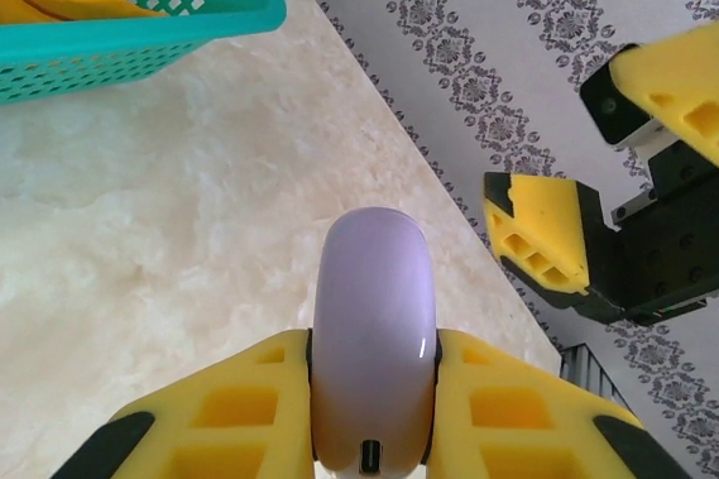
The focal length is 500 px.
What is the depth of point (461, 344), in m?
0.083
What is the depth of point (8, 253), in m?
0.231
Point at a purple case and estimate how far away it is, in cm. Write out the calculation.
Location: (374, 288)
Endpoints: (307, 343), (437, 343)
Span in pixels = 437 - 307 = 130 px
True span ≈ 2.0 cm
Depth = focal length · true span / span in pixels = 500 · 2.0 / 130 = 7.7 cm
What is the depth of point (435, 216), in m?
0.546
